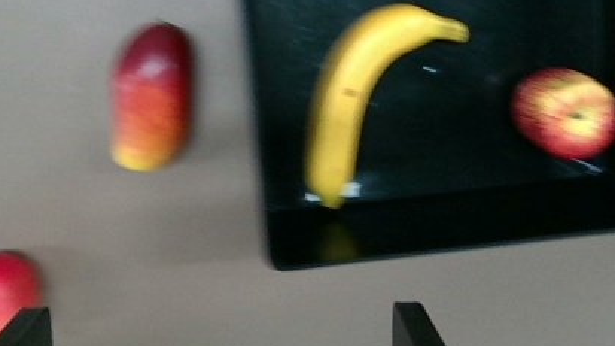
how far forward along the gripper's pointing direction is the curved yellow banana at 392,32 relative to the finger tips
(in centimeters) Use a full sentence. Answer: Along the tool axis, the curved yellow banana at 392,32 sits beyond the tool tip by 30.5 cm.
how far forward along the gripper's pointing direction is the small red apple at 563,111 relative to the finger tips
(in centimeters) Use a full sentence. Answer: Along the tool axis, the small red apple at 563,111 sits beyond the tool tip by 28.5 cm.
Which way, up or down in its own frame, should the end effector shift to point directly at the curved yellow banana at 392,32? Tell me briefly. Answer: It's up in the gripper's frame.
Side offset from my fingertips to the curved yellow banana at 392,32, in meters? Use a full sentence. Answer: The lateral offset of the curved yellow banana at 392,32 from the gripper fingertips is 0.113 m right.
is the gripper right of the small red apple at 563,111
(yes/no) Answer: No.
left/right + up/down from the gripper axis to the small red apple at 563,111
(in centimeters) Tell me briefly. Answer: Move 24.4 cm right and 2.8 cm up.
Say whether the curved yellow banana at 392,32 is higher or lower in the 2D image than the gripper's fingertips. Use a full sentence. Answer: The curved yellow banana at 392,32 is higher in the 2D image.
